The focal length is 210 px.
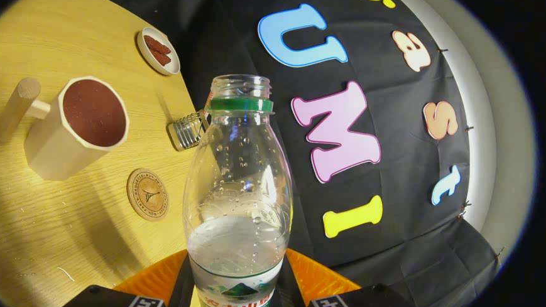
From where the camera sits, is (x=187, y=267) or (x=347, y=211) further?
(x=347, y=211)

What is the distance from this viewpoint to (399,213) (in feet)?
2.491

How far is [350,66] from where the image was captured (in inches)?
25.97

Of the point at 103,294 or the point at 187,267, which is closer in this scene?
the point at 103,294

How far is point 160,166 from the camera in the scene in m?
0.347

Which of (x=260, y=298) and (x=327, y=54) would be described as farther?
(x=327, y=54)

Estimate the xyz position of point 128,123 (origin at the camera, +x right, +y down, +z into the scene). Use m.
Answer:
(-0.134, -0.036, 0.158)

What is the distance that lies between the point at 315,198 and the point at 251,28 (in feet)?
2.493

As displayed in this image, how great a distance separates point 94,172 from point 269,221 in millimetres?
263

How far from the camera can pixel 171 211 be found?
304mm

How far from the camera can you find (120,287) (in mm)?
61

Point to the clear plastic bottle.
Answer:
[238,208]

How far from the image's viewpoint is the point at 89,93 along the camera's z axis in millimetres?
135

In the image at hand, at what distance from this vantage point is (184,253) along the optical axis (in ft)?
0.383

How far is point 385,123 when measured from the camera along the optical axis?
0.695 meters

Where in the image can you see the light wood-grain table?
(19,214)

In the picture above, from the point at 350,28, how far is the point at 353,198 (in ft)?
2.518

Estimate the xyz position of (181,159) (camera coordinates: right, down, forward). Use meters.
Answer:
(-0.204, 0.014, 0.428)

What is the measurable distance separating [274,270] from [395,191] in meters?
0.828
